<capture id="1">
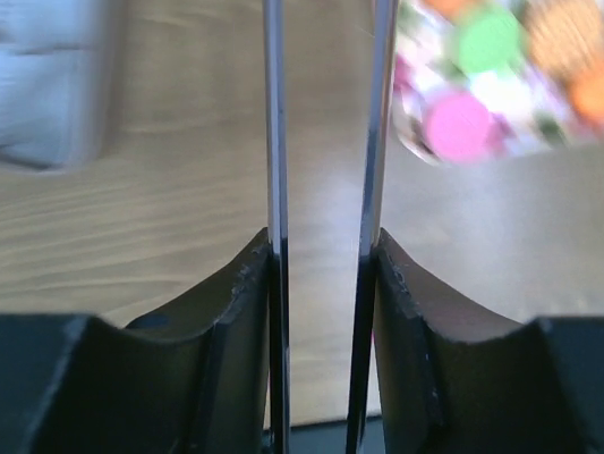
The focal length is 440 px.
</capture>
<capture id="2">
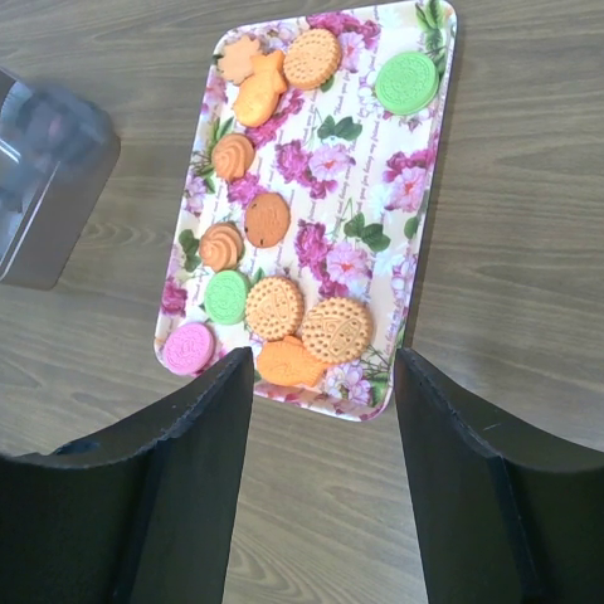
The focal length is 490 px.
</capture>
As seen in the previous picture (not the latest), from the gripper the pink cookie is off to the right.
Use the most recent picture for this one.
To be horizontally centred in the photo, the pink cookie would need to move right.
